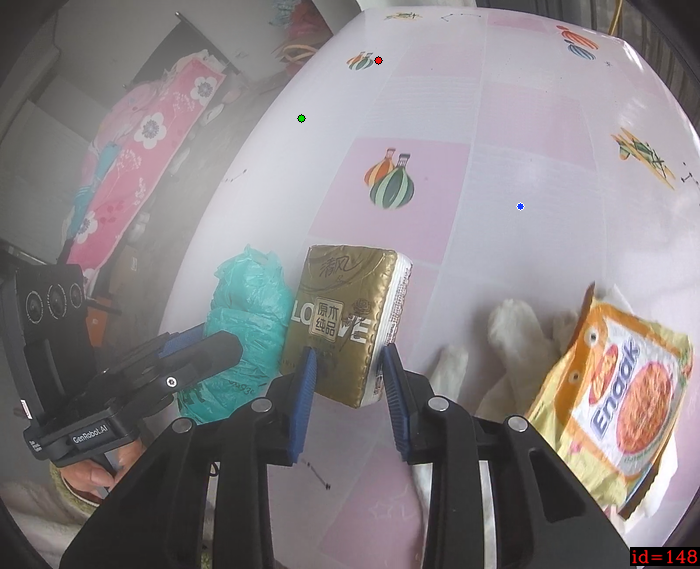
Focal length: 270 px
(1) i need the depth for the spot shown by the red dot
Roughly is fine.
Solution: roughly 237 mm
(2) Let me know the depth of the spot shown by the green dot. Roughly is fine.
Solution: roughly 244 mm
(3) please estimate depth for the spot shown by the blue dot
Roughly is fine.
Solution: roughly 133 mm
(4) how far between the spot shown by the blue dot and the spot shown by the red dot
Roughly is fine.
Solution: roughly 257 mm
